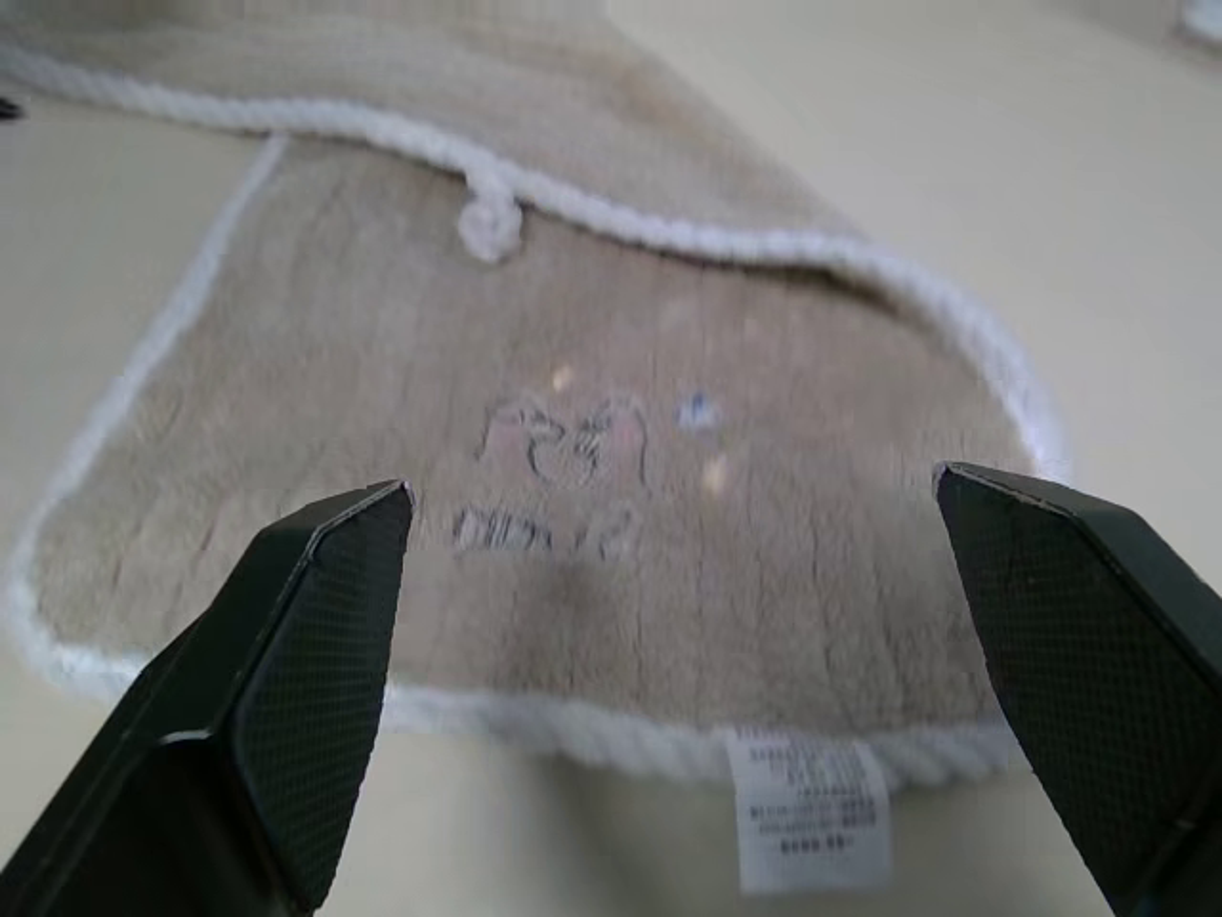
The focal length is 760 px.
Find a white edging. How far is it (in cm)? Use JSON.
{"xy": [923, 755], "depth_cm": 13.0}
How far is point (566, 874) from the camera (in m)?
0.117
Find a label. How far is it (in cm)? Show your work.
Location: (812, 801)
Endpoints: (737, 812), (888, 804)
Span in the image = √((888 - 737)² + (812 - 804)²) = 151 px
True span ≈ 2.5 cm
Depth = focal length · true span / span in the image = 760 · 2.5 / 151 = 12.6 cm
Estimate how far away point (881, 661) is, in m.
0.140
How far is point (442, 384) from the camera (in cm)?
17.9
